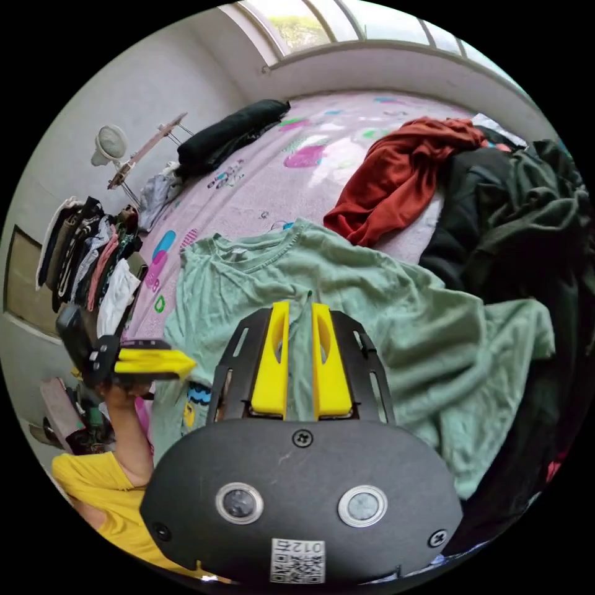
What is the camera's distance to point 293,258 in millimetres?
364

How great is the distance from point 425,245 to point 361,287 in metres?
0.18

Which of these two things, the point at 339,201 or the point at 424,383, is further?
the point at 339,201

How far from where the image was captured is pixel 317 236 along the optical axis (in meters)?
0.35

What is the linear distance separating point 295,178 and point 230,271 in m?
0.38

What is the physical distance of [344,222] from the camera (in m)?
0.34

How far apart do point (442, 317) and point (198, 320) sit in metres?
0.49

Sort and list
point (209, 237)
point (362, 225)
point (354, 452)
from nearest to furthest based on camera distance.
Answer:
1. point (354, 452)
2. point (362, 225)
3. point (209, 237)

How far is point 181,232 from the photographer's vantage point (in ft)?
2.14

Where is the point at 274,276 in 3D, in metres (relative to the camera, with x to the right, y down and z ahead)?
(-0.048, -0.061, 0.373)

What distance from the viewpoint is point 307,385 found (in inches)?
10.64

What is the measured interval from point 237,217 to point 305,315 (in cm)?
42.3

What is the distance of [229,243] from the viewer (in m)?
0.47

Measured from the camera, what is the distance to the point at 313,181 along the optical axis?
456mm

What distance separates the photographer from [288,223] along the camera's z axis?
424 mm

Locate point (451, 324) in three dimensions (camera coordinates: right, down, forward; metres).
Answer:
(0.164, 0.022, 0.141)

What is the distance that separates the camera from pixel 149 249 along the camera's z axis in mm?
784

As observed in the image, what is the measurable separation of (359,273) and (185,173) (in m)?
1.43

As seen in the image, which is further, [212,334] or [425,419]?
[212,334]

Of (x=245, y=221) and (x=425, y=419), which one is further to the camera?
(x=245, y=221)

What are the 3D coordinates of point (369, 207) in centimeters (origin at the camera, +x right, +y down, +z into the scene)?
(15.5, -20.4, 32.0)

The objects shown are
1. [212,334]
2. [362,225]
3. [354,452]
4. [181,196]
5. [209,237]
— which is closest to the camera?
[354,452]

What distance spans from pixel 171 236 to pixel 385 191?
897 millimetres
